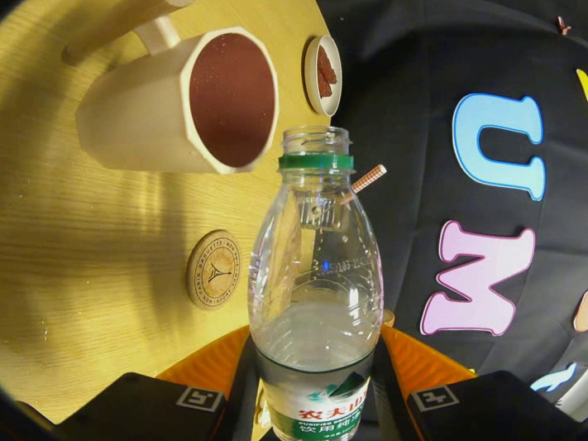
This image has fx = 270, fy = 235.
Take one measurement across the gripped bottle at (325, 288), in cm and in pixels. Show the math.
Physical span ≈ 5.4 cm
Opposite edges: (249, 288), (382, 288)
Span in pixels = 382 - 249 = 133 px
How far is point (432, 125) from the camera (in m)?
0.65
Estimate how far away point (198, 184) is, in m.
0.23
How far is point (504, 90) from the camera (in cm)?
59.3
